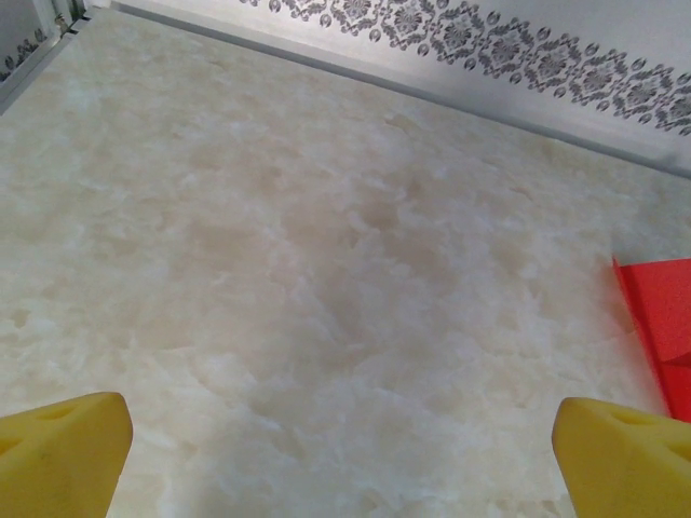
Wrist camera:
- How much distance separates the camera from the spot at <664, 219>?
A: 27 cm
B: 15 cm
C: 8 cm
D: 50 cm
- D: 50 cm
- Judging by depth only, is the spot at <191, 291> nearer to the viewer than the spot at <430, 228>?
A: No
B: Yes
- B: Yes
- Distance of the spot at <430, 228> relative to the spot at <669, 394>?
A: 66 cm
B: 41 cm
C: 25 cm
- C: 25 cm
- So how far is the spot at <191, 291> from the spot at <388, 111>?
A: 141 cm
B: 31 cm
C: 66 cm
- B: 31 cm
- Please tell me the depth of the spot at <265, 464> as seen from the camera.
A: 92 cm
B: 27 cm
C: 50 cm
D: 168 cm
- B: 27 cm
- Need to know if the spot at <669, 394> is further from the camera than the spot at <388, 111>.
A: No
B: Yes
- A: No
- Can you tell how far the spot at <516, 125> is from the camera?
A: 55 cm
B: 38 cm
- A: 55 cm
